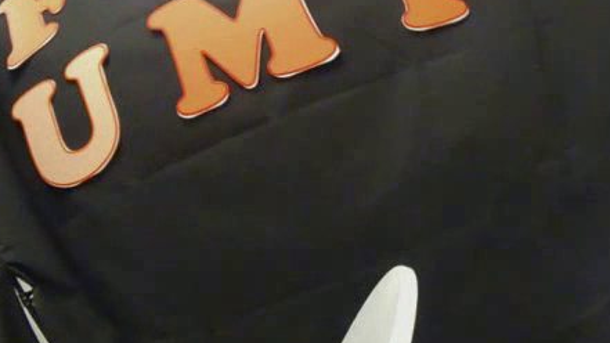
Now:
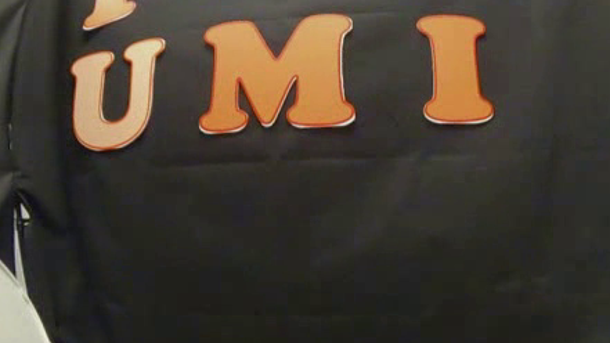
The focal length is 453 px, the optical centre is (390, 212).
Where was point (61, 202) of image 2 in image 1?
[58, 260]
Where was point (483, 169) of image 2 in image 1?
[485, 66]
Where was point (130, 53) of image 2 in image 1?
[72, 71]
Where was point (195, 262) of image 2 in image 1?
[234, 255]
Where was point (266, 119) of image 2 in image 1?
[248, 81]
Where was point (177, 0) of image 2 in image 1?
[101, 3]
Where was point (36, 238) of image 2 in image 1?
[48, 307]
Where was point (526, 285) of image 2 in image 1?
[570, 166]
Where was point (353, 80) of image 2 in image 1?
[322, 16]
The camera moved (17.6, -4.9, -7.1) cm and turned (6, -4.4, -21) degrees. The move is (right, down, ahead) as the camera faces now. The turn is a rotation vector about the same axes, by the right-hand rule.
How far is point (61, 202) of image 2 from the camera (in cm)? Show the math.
Match in image 1: (58, 260)
Lens distortion: too large to triangulate
Depth ≈ 109.4 cm
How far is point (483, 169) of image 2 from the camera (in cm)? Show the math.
Match in image 1: (485, 66)
Lens distortion: too large to triangulate
Depth ≈ 105.2 cm
